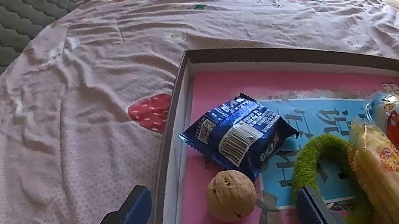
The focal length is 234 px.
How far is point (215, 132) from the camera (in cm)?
17.5
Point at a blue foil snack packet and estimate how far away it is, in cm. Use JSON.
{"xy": [240, 132], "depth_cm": 17.0}
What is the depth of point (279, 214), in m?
0.154
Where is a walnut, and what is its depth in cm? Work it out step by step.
Position in the image: (231, 196)
Endpoints: (231, 169), (231, 222)
Size in pixels = 222 - 169 = 53 px
Real size ~ 3.4 cm
Depth = focal length * real size / size in pixels = 234 * 3.4 / 53 = 15.0 cm
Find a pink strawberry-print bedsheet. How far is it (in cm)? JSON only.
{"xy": [53, 110], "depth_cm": 22.8}
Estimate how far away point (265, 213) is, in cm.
15.5
